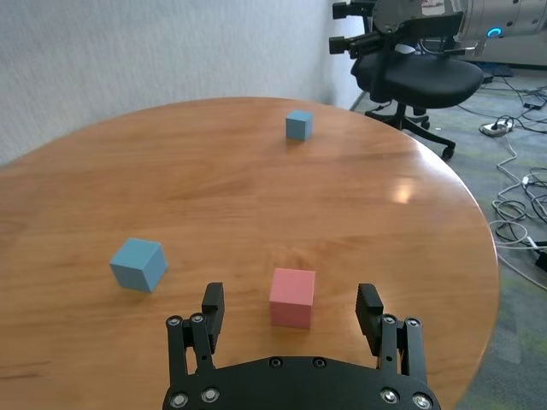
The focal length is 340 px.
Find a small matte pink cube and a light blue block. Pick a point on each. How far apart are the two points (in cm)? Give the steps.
Small matte pink cube: at (291, 294), depth ≈ 23.4 cm
Light blue block: at (299, 121), depth ≈ 45.9 cm
Gap across the image ≈ 18.1 cm
Depth gap = 45.9 - 23.4 = 22.5 cm
Total distance = √(gap across the image² + depth gap²) = √(18.1² + 22.5²) = 28.9 cm
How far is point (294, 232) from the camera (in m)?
0.328
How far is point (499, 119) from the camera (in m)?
2.033
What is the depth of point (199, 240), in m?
0.326
